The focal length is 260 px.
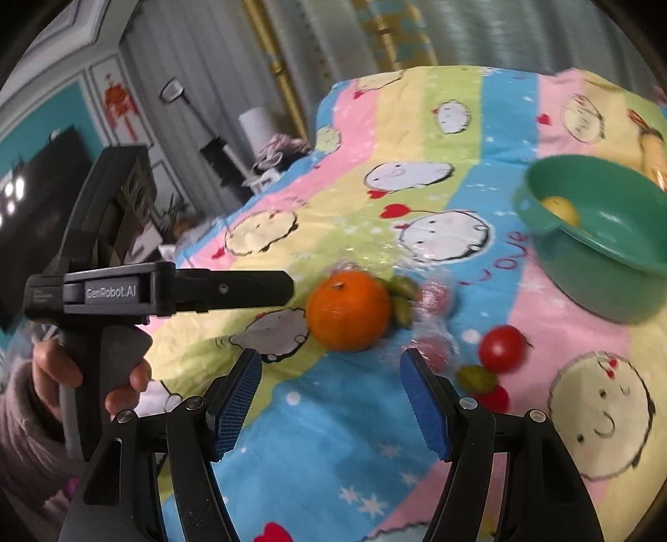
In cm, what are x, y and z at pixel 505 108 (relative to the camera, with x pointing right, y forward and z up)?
(32.3, 30.7, 32.8)

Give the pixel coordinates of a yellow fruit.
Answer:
(560, 209)

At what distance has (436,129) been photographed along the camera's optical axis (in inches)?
16.87

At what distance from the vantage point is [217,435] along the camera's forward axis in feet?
0.21

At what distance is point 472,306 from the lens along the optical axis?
18.5cm

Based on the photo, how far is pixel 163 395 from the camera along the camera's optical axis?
21.0 cm

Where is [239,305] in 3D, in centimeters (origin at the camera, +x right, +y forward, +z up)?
(-4.2, 11.4, -0.9)

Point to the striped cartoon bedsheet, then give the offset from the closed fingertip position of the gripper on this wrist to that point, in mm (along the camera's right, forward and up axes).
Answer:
(334, 437), offset (1, 13, -59)

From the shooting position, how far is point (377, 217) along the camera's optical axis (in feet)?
1.09

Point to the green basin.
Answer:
(600, 267)

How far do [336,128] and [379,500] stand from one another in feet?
2.32

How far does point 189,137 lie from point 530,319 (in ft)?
7.08

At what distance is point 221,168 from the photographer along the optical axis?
122.8cm

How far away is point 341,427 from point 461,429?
0.325ft

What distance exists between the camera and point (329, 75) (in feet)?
2.66

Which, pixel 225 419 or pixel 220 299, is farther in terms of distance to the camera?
pixel 220 299

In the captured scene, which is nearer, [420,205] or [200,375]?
[200,375]

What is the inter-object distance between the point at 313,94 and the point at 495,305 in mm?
1100

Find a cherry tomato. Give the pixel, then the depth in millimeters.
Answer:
(501, 347), 131 millimeters

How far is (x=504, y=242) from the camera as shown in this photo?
0.22 meters
